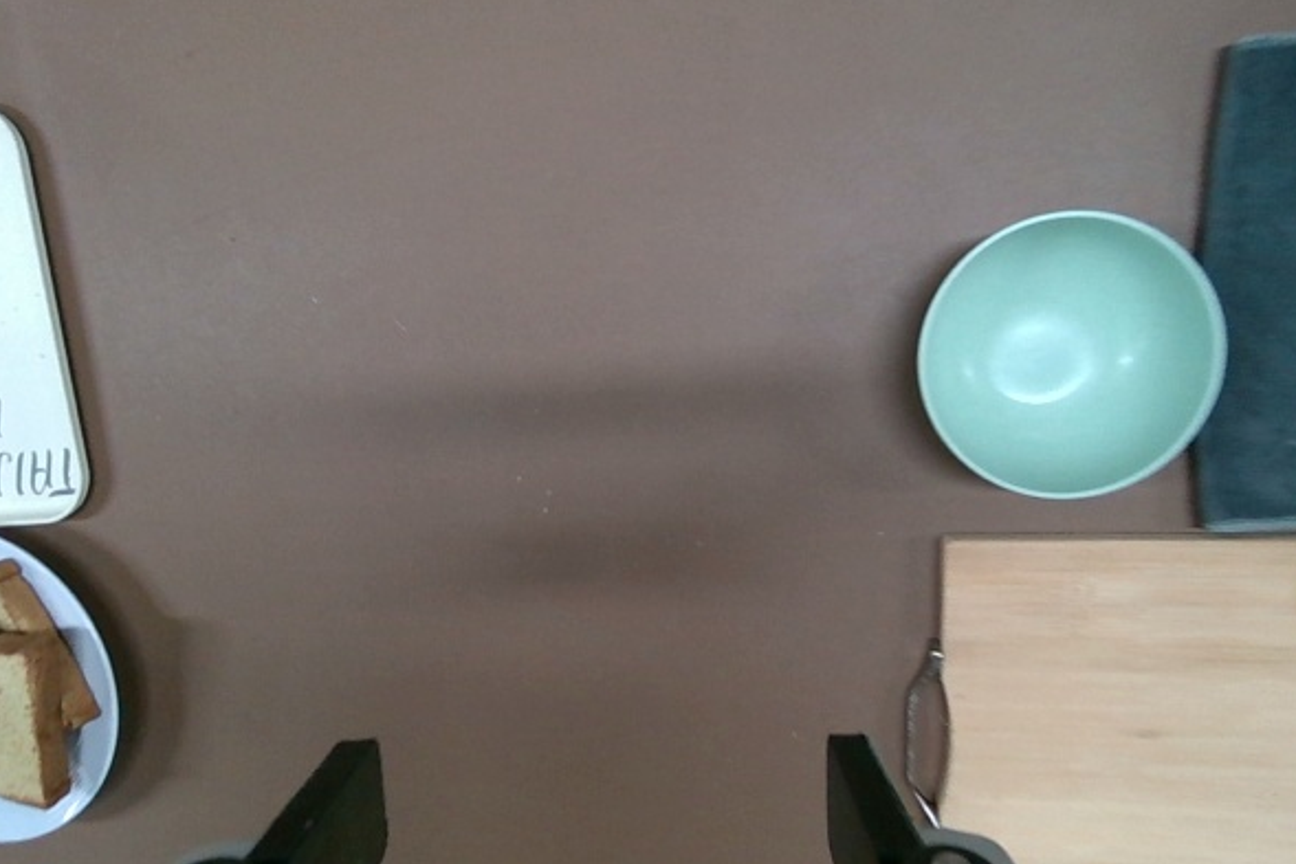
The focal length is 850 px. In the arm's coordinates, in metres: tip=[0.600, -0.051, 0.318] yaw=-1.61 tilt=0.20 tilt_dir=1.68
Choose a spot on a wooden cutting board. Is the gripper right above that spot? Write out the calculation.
Wooden cutting board: pixel (1154, 717)
Spot straight below the gripper: (750, 470)
Offset right in the image ≈ 0.216 m
Offset up in the image ≈ -0.129 m
Image right, in the arm's axes = (cos(yaw), sin(yaw)) = (cos(-1.61), sin(-1.61)) = (-0.039, -0.999)
Image up, in the arm's axes = (-sin(yaw), cos(yaw)) = (0.999, -0.039)
Move = offset right × image right + offset up × image up = 0.216 × (-0.039, -0.999) + (-0.129) × (0.999, -0.039) = (-0.137, -0.211) m
New position = tip + move = (0.600, -0.051) + (-0.137, -0.211) = (0.463, -0.262) m
Distance to move = √((-0.137)² + (-0.211)²) = 0.252 m
Lined up (within 0.02 m)? 0.252 ≥ 0.02, so no
